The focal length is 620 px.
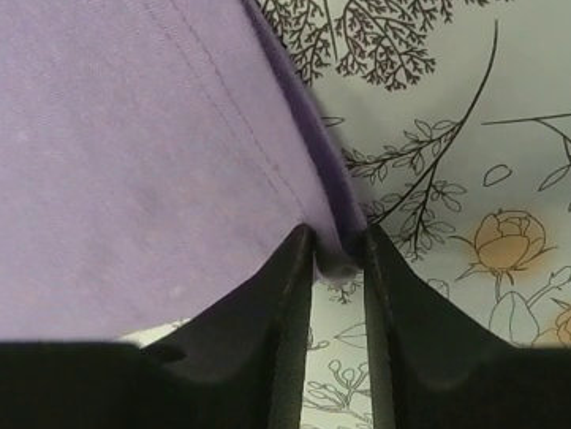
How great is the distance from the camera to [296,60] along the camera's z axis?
12.4cm

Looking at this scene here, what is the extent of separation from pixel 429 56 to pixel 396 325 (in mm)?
55

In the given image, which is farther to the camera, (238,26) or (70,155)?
(70,155)

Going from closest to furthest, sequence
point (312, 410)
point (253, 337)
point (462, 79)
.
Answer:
point (253, 337) → point (462, 79) → point (312, 410)

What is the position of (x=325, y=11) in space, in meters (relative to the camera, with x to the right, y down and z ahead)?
(0.007, -0.038, 0.115)

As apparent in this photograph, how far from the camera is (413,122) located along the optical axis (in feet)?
0.42

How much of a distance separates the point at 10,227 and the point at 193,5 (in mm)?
92

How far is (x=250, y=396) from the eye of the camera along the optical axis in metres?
0.06

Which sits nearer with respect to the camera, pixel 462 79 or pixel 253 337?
pixel 253 337

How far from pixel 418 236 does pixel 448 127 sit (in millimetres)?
32

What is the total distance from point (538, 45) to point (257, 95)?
56mm

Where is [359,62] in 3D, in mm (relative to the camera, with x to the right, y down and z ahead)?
(15, -30, 121)

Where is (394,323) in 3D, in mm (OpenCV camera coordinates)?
(15, 15, 88)

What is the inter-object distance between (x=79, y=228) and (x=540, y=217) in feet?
0.38

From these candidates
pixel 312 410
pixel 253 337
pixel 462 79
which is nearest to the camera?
pixel 253 337

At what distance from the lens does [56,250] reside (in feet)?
0.58

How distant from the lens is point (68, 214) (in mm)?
167

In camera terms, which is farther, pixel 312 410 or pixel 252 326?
pixel 312 410

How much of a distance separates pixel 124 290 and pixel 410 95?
10.2 cm

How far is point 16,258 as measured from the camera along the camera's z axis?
18.5cm

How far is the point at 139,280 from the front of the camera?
177 millimetres

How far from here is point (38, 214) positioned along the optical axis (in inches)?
6.68

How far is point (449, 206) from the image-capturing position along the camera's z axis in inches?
5.47
